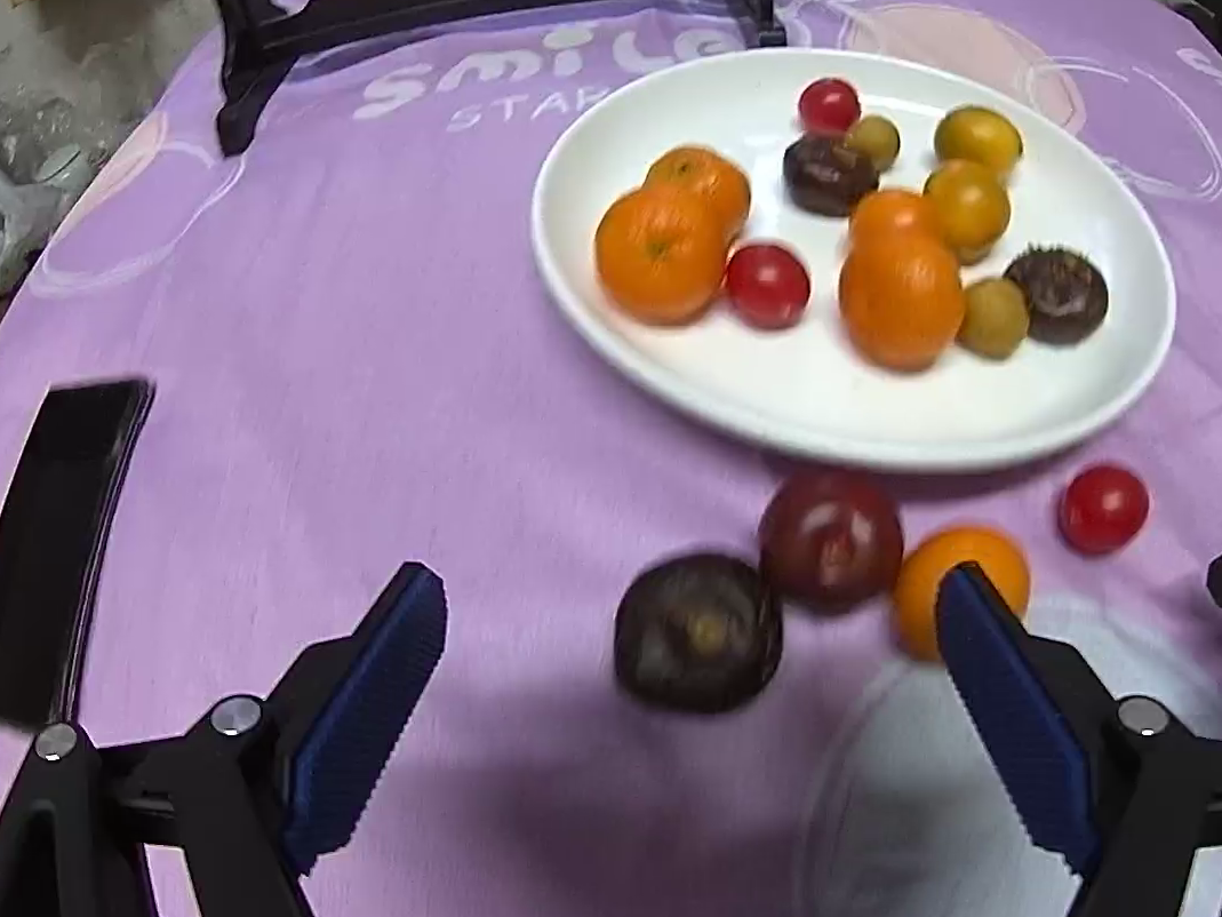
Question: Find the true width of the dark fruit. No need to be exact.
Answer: Around 0.04 metres.

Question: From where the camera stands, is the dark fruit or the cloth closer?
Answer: The dark fruit.

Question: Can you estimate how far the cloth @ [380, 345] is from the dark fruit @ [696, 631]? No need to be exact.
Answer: Around 0.16 metres.

